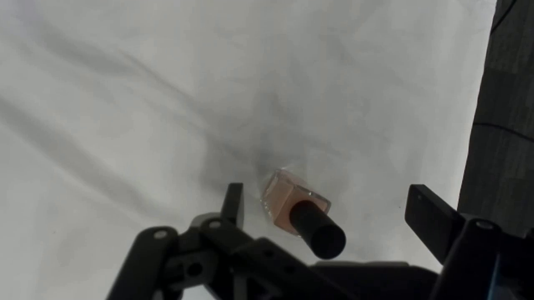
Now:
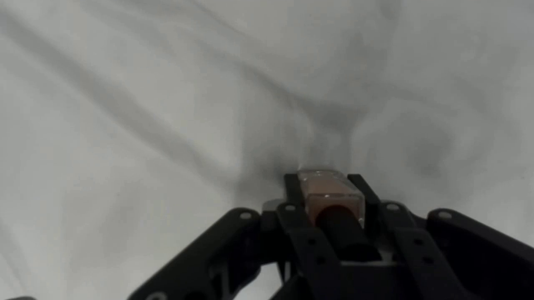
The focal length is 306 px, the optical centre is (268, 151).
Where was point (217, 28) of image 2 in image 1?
[158, 85]
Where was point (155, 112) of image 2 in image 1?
[98, 155]
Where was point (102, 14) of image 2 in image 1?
[49, 68]
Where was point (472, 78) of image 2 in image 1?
[361, 131]
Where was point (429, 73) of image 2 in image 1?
[330, 126]
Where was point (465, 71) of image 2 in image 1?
[356, 126]
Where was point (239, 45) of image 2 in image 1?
[177, 100]
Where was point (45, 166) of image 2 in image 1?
out of view
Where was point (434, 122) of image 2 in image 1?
[336, 164]
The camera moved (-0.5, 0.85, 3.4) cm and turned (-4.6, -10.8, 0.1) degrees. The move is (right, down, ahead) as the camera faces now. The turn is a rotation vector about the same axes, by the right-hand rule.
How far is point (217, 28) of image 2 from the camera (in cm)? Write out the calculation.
Same point in image 1: (158, 85)
Lens distortion: small
Without the rotation = (158, 85) rotated by (4.6, 10.8, -0.1) degrees = (218, 63)
Shift in y = 63 − 28 = 35 px
Pixels from centre = 63 − 151 = -88 px
Depth = (focal length × move down − pixels from centre × move ahead) / shift = (306 × 0.85 − (-88) × 3.4) / 35 = (260.1 − (-299.2)) / 35 = 559.3 / 35 = 16.0 cm
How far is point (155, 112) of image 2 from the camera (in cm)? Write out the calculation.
Same point in image 1: (98, 155)
Lens distortion: small
Without the rotation = (98, 155) rotated by (4.6, 10.8, -0.1) degrees = (167, 131)
Shift in y = 131 − 112 = 19 px
Pixels from centre = 131 − 151 = -20 px
Depth = (focal length × move down − pixels from centre × move ahead) / shift = (306 × 0.85 − (-20) × 3.4) / 19 = (260.1 − (-68)) / 19 = 328.1 / 19 = 17.3 cm
